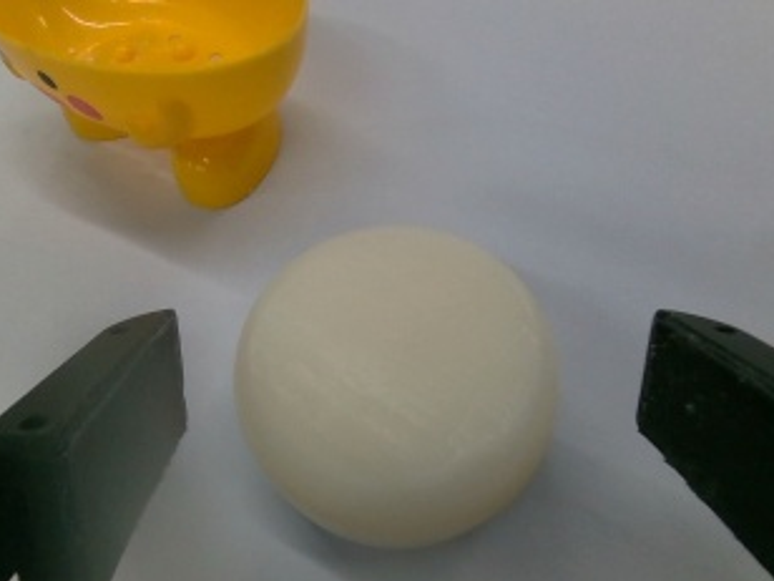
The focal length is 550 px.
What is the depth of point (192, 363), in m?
0.152
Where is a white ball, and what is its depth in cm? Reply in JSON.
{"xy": [395, 370], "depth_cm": 10.3}
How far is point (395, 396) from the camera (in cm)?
10.1
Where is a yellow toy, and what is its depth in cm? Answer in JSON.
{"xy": [167, 71], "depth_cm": 12.9}
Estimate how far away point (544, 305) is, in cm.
15.1
